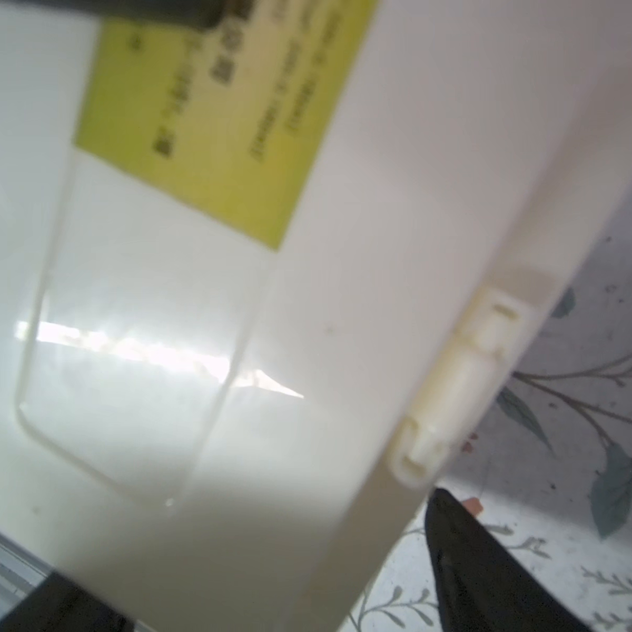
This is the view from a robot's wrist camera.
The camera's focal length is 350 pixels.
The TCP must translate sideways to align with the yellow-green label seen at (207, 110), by 1.1 centimetres to the left.
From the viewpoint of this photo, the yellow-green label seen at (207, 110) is 4.5 centimetres away.
